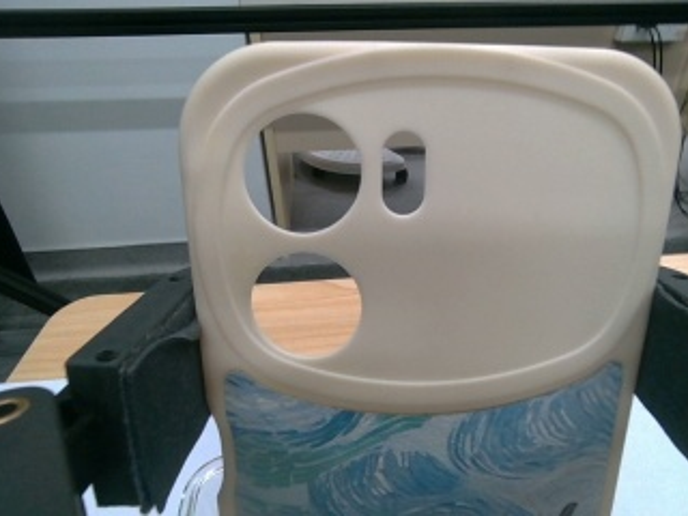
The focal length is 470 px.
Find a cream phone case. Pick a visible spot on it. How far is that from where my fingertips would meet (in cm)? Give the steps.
Where the fingertips would meet: pixel (413, 288), depth: about 11.4 cm
Cream phone case: pixel (433, 280), depth: about 7.6 cm
Forward = object depth - fingertip depth = 7.6 - 11.4 = -3.8 cm
Right of the fingertips: about 0.0 cm
Down from the fingertips: about -0.4 cm
Straight-line distance = sqrt(forward^2 + right^2 + down^2) = sqrt((-3.8)^2 + 0.0^2 + (-0.4)^2) = 3.8 cm
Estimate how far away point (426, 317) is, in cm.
7.8
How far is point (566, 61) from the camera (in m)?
0.066
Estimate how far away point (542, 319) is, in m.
0.079
